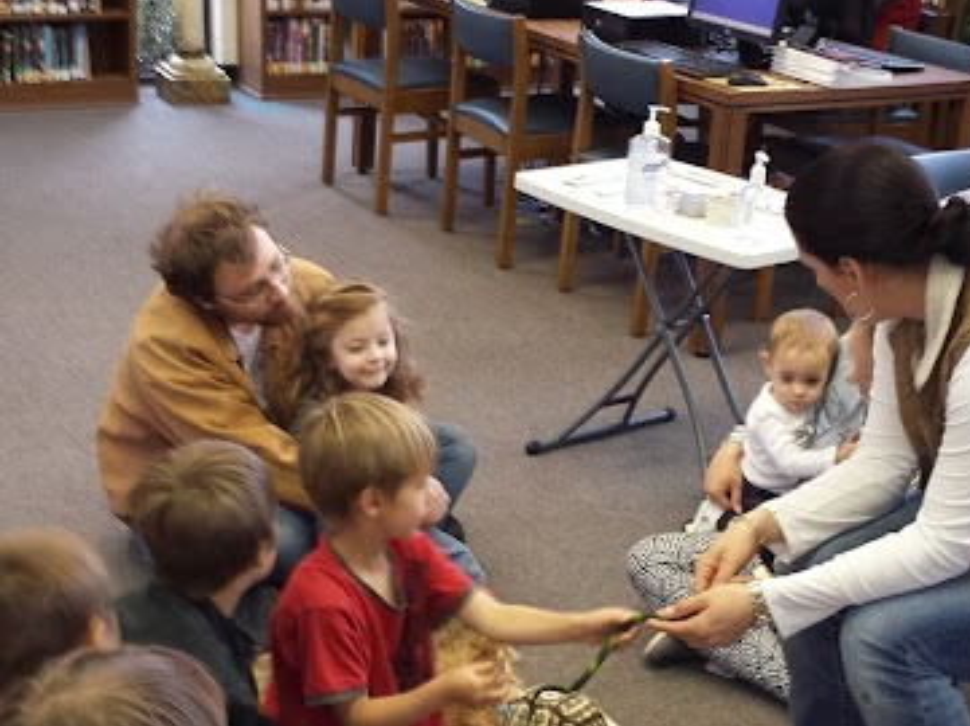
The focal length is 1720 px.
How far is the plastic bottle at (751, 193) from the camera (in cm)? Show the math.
Edge pixels: (766, 153), (737, 226)
True size: about 17.3 cm
Size in the image = sqrt((766 - 737)^2 + (226 - 153)^2) = 79 px
Depth = focal length * true size / size in the image = 1720 * 17.3 / 79 = 376.7 cm
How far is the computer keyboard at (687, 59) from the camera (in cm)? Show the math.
Edge pixels: (620, 46), (738, 60)
True size: about 35.1 cm
Size in the image = sqrt((738 - 620)^2 + (60 - 46)^2) = 119 px
Depth = focal length * true size / size in the image = 1720 * 35.1 / 119 = 507.3 cm
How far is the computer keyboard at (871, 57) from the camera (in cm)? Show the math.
Edge pixels: (817, 45), (924, 70)
True size: about 33.1 cm
Size in the image = sqrt((924 - 817)^2 + (70 - 45)^2) = 110 px
Depth = focal length * true size / size in the image = 1720 * 33.1 / 110 = 517.6 cm
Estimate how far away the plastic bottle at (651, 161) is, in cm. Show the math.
Edge pixels: (651, 105), (647, 205)
True size: about 22.8 cm
Size in the image = sqrt((651 - 647)^2 + (205 - 105)^2) = 100 px
Depth = focal length * true size / size in the image = 1720 * 22.8 / 100 = 392.2 cm
